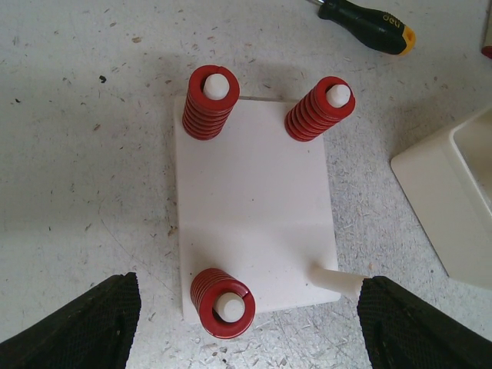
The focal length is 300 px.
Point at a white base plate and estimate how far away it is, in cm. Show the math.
Location: (255, 219)
Edges: (247, 100), (261, 311)
Size in the image = √((261 - 247)² + (311 - 100)²) = 211 px
Physical size ≈ 15.9 cm
Depth = focal length · physical size / size in the image = 300 · 15.9 / 211 = 22.6 cm
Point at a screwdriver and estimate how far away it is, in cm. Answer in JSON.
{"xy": [374, 27], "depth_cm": 27.7}
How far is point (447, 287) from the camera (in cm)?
28.0
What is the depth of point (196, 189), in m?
0.212
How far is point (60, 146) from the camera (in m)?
0.203
